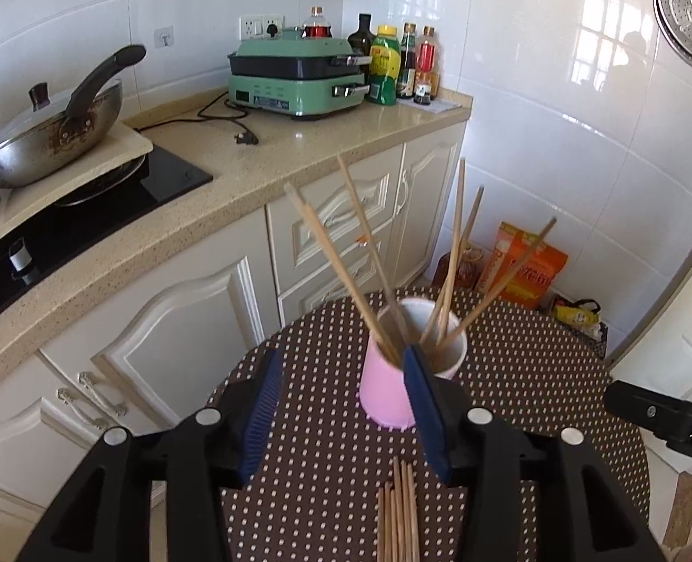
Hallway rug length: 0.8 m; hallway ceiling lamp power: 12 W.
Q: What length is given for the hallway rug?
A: 0.8 m
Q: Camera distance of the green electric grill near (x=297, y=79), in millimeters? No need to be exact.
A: 569 mm
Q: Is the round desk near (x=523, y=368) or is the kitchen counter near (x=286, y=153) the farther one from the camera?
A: the kitchen counter
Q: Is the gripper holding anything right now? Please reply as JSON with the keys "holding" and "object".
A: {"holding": false, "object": null}
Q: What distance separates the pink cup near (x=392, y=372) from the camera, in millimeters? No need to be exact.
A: 225 mm
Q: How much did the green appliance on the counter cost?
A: Can't tell from the photo.
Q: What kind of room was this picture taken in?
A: It was taken in a kitchen with white cabinets and tiled walls.
